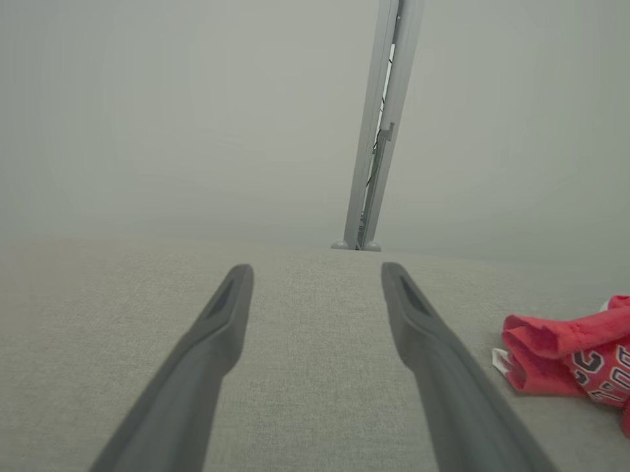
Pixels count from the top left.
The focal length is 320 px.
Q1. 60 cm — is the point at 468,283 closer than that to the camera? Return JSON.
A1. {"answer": true}

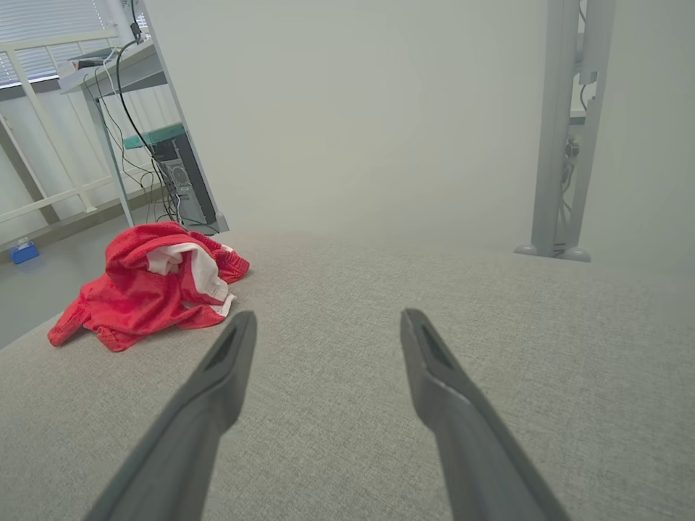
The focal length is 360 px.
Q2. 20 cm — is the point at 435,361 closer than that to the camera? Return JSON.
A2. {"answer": true}

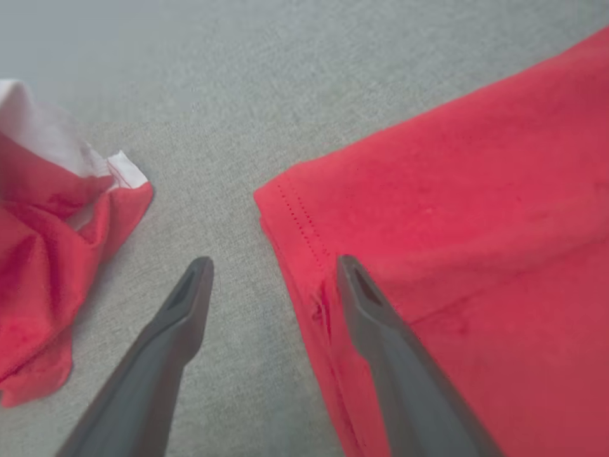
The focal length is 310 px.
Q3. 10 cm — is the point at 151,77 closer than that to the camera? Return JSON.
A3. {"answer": false}

